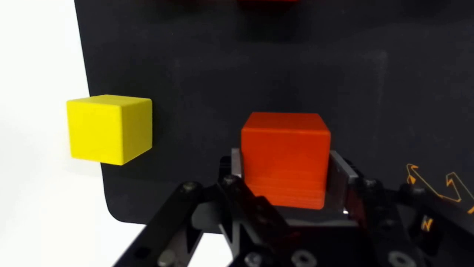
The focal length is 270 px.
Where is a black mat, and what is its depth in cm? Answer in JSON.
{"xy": [215, 81], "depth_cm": 24.1}
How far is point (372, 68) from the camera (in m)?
0.216
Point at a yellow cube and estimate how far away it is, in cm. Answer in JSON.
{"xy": [96, 129], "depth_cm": 21.5}
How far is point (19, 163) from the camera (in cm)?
30.9
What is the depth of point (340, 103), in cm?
22.6
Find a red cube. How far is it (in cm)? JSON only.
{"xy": [285, 167], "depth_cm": 16.0}
